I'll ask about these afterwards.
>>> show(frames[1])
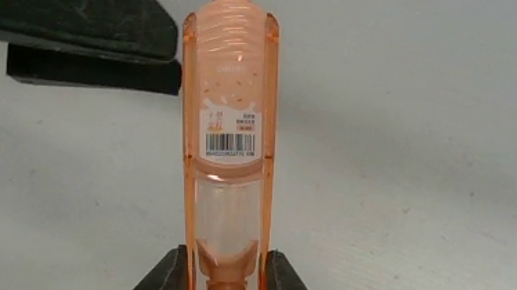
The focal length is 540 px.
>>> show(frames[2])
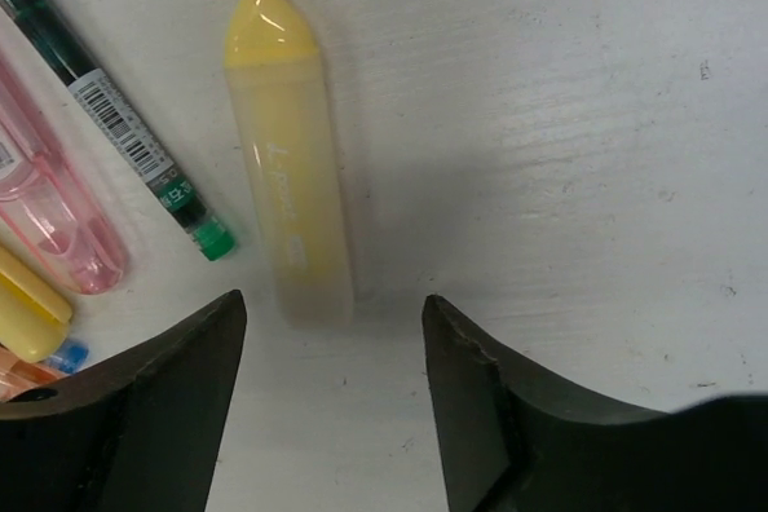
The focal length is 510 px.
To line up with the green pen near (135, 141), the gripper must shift left.
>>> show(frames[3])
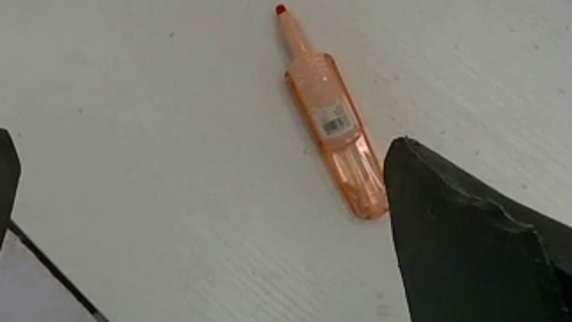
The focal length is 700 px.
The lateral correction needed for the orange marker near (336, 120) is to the right.
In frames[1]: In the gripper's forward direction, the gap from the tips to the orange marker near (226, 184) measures 1.4 cm.
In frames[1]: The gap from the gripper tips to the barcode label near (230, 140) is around 3.4 cm.
